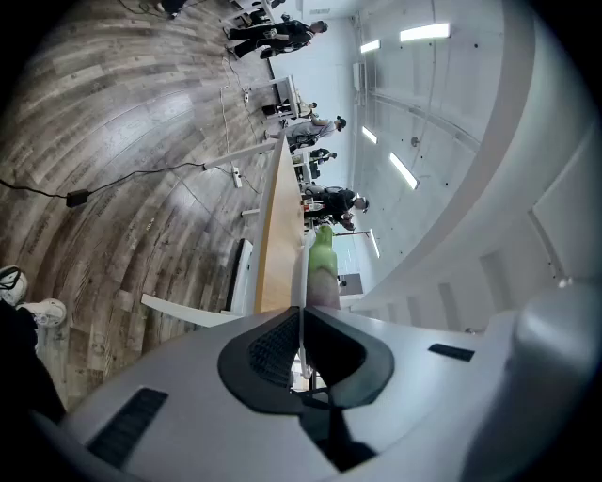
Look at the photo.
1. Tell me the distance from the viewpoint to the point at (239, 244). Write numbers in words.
One hundred fifty-four centimetres
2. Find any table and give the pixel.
(279, 249)
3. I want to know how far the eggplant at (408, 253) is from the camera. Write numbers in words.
Eggplant not visible
